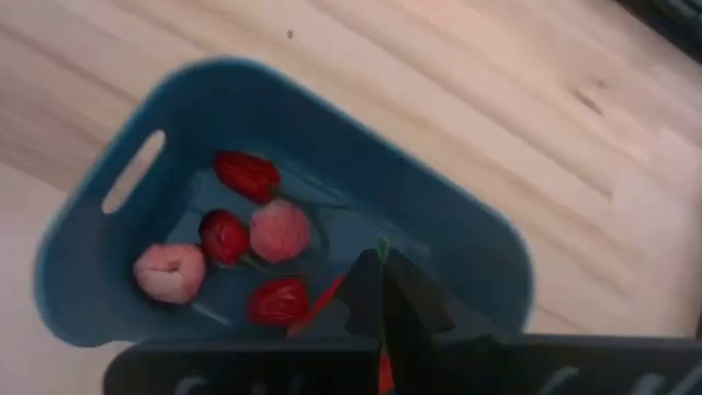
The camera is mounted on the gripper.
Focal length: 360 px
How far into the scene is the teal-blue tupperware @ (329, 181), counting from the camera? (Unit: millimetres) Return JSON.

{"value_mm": 173}

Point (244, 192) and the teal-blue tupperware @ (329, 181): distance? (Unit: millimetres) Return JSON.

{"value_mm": 40}

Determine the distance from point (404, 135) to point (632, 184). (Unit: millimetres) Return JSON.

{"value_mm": 166}

